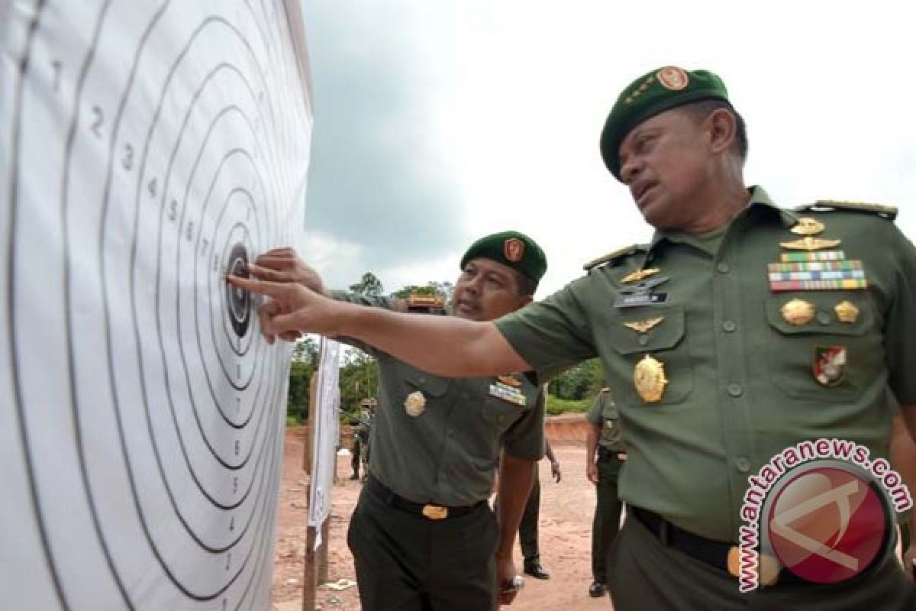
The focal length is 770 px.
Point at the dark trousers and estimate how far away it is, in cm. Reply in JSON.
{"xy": [605, 517], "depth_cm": 483.6}
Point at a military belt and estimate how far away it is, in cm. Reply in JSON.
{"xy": [704, 546], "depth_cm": 143.0}
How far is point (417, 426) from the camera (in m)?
2.36
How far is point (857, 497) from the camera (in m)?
1.40
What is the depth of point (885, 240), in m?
1.54
